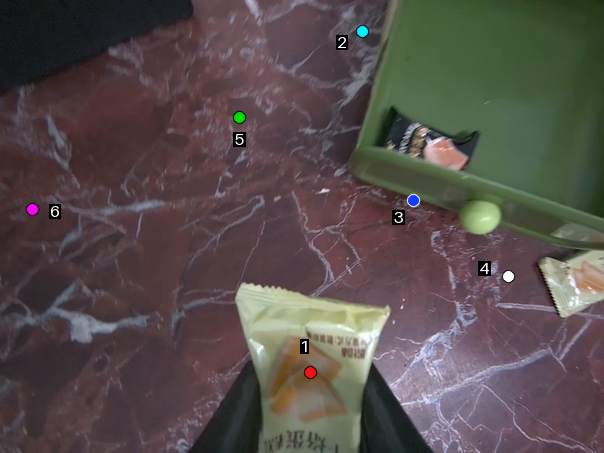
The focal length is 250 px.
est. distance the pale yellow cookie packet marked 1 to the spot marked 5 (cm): 26.3
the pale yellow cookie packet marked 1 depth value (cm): 8.6
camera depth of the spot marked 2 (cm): 31.3
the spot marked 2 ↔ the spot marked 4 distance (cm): 31.0
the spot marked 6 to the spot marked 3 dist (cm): 38.2
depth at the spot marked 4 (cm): 25.0
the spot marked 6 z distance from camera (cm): 25.4
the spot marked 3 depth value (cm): 26.5
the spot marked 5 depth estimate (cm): 28.2
